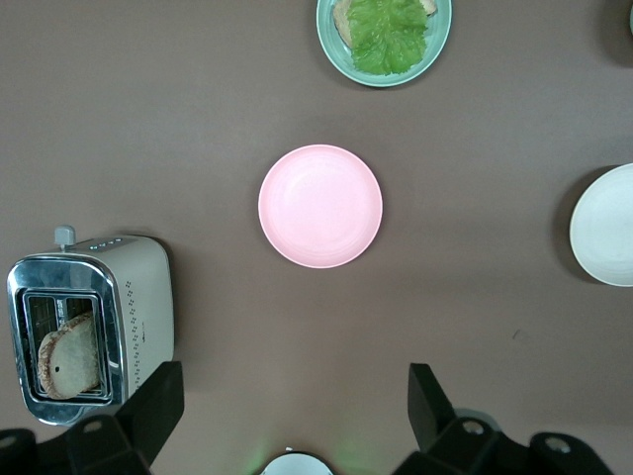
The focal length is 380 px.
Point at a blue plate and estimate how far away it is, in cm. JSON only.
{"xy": [438, 25], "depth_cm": 56.4}
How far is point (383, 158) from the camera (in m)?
0.62
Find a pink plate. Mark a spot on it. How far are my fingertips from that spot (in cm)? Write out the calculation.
Where the fingertips would meet: pixel (295, 386), depth ~ 16.4 cm
Pink plate: pixel (319, 193), depth ~ 63.0 cm
Ahead = object depth - fingertip depth = 63.0 - 16.4 = 46.6 cm
Right of the fingertips ~ 1.1 cm
Down from the fingertips ~ -14.1 cm
Straight-line distance = sqrt(ahead**2 + right**2 + down**2) = sqrt(46.6**2 + 1.1**2 + (-14.1)**2) = 48.7 cm
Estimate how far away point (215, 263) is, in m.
0.66
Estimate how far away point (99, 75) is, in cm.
61.6
